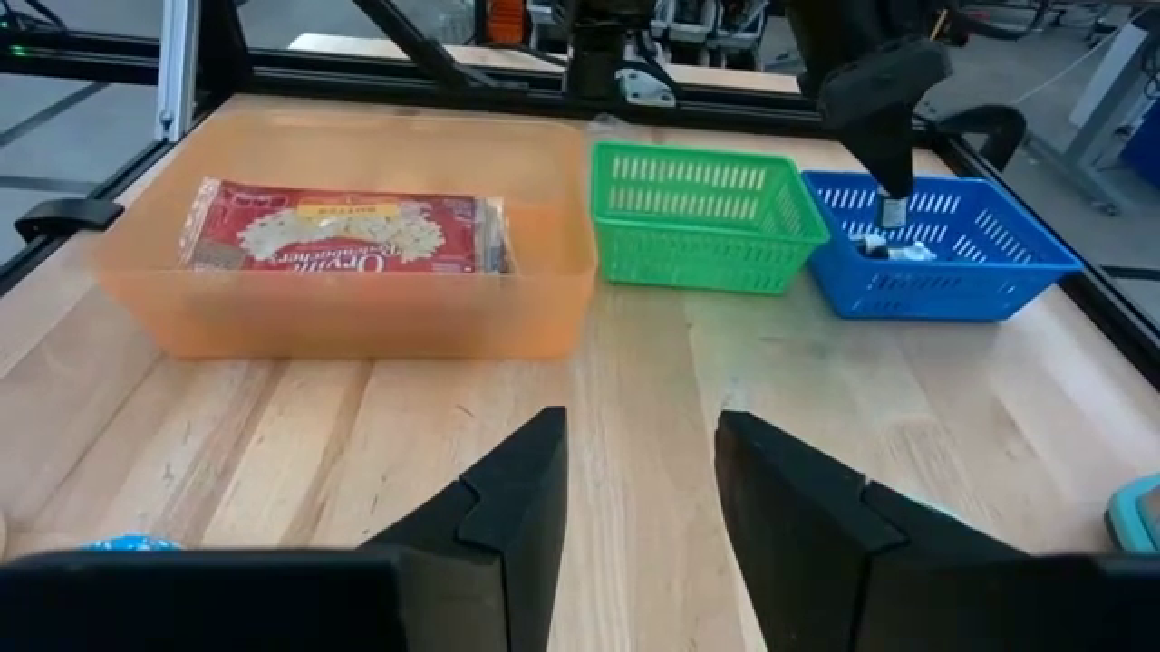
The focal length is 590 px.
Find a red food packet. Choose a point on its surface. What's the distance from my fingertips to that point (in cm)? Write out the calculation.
Where the fingertips would meet: pixel (639, 427), depth ≈ 10.9 cm
Red food packet: pixel (345, 229), depth ≈ 35.5 cm
Forward = object depth - fingertip depth = 35.5 - 10.9 = 24.6 cm
Right of the fingertips ≈ -15.5 cm
Down from the fingertips ≈ -7.9 cm
Total distance = √(forward² + right² + down²) = √(24.6² + (-15.5)² + (-7.9)²) = 30.1 cm
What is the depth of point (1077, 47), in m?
3.528
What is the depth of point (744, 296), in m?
0.406
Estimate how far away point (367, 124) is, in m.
0.427
